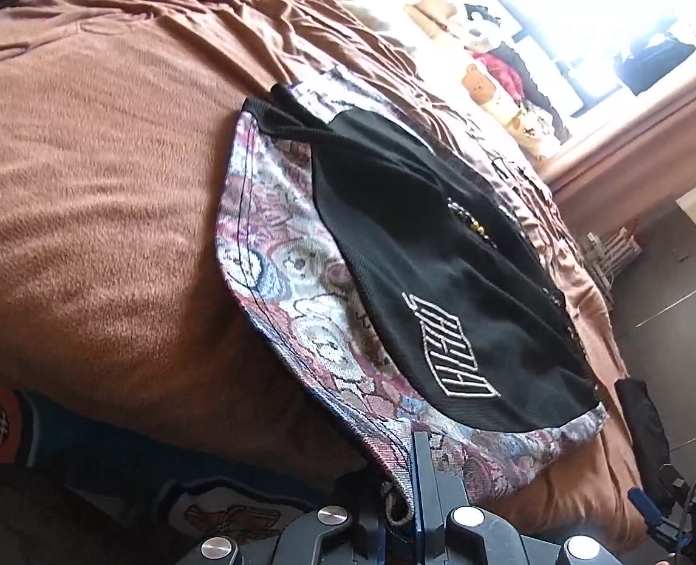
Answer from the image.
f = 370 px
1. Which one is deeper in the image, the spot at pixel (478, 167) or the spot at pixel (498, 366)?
The spot at pixel (478, 167)
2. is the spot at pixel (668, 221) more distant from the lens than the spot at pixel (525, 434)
Yes
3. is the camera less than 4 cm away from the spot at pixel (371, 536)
No
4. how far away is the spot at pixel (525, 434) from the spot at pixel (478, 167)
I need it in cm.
56.3 cm
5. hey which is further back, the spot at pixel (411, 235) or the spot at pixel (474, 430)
The spot at pixel (411, 235)
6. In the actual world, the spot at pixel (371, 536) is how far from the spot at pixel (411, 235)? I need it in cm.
26.7 cm
